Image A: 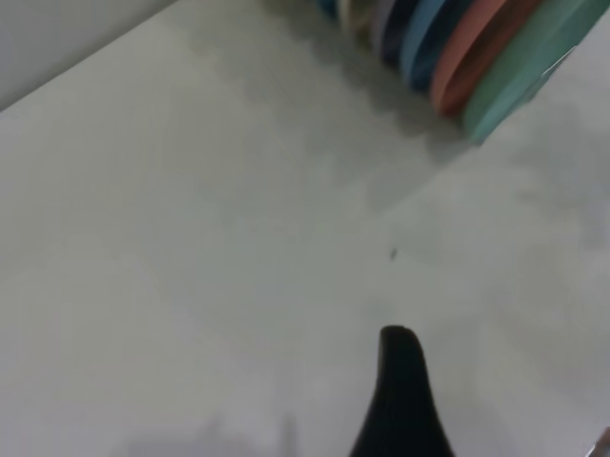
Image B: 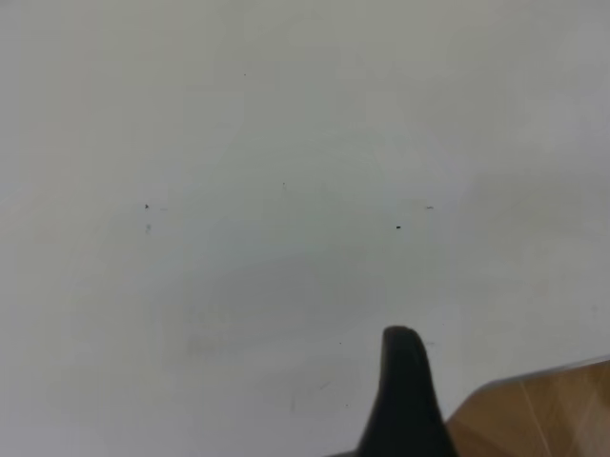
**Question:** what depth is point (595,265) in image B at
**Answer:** Approx. 45.2 centimetres.

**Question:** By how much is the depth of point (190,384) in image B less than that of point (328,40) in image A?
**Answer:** 16.9 centimetres.

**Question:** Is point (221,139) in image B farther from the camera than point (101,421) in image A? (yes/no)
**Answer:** Yes.

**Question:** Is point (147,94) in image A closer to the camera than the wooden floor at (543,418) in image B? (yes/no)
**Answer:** No.

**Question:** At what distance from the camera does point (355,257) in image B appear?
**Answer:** Approx. 46.7 centimetres.

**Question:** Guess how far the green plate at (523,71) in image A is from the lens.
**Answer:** Approx. 45.3 centimetres.

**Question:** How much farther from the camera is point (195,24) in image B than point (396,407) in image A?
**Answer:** 49.1 centimetres.

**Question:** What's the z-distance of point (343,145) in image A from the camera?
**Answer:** Approx. 56.2 centimetres.

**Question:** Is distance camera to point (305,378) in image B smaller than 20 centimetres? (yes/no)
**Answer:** No.

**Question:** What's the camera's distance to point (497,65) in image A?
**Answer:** Approx. 46.1 centimetres.

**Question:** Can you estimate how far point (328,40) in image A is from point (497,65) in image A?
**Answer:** Approx. 20.0 centimetres.

